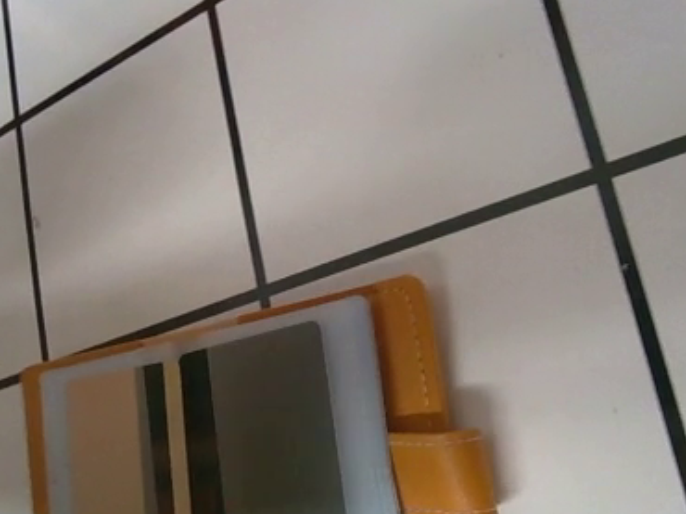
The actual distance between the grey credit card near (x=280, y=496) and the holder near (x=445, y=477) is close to 46 mm.
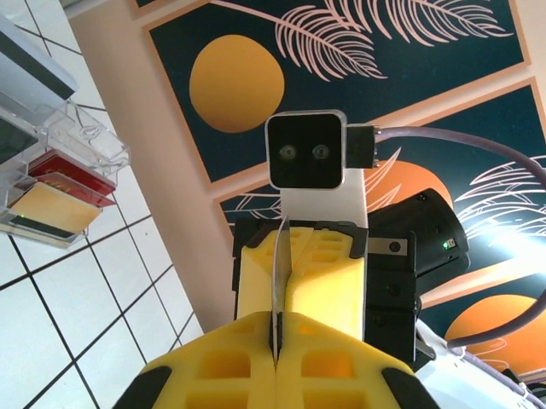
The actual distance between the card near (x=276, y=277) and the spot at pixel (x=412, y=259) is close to 113 mm.
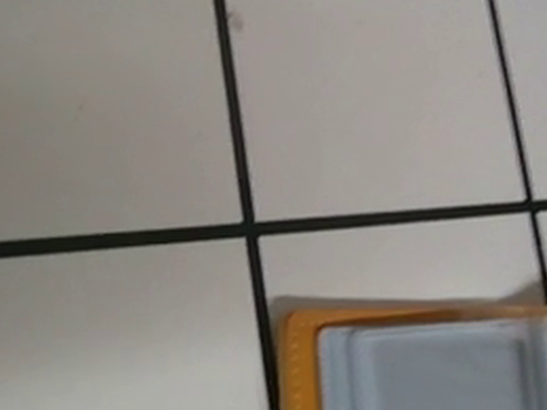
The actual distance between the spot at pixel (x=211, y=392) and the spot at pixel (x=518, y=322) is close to 92 mm.
